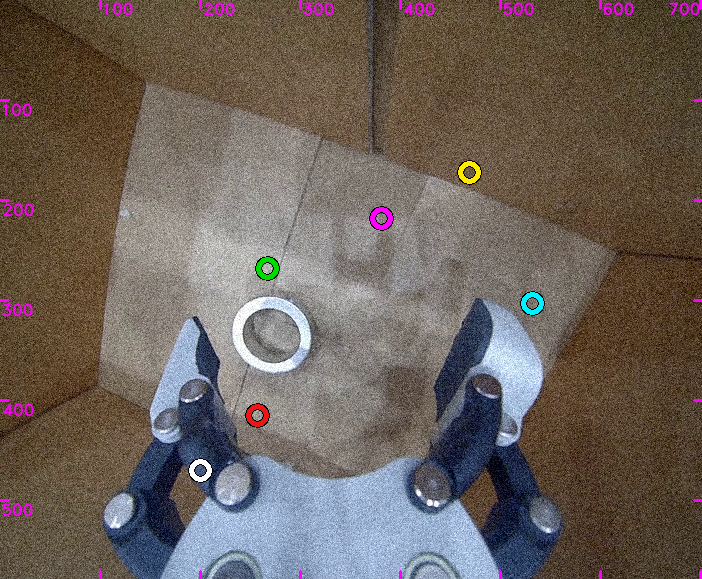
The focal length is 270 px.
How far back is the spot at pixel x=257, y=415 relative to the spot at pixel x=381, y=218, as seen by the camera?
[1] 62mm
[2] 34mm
[2] 34mm
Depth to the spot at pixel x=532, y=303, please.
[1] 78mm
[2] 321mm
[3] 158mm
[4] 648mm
[3] 158mm
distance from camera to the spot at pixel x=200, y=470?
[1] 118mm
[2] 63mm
[2] 63mm
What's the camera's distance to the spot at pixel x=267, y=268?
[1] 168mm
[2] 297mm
[1] 168mm
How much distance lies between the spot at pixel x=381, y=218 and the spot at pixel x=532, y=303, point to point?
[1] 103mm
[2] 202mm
[1] 103mm
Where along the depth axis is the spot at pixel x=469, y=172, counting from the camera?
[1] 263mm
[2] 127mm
[2] 127mm
